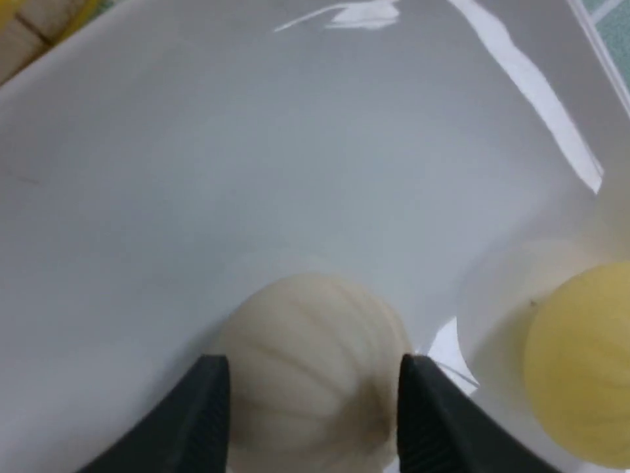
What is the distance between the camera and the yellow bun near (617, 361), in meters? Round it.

The estimated depth of the yellow bun near (617, 361) from the camera is 0.14 meters.

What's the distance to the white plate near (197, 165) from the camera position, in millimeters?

The camera is separated from the white plate near (197, 165) by 141 millimeters.

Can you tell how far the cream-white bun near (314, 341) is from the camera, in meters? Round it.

The camera sees the cream-white bun near (314, 341) at a depth of 0.13 meters.

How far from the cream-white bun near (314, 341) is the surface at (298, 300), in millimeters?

The surface at (298, 300) and the cream-white bun near (314, 341) are 12 millimeters apart.

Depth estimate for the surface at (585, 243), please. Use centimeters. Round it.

Looking through the camera, the surface at (585, 243) is about 18 centimeters away.

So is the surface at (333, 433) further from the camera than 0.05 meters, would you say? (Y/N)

Y

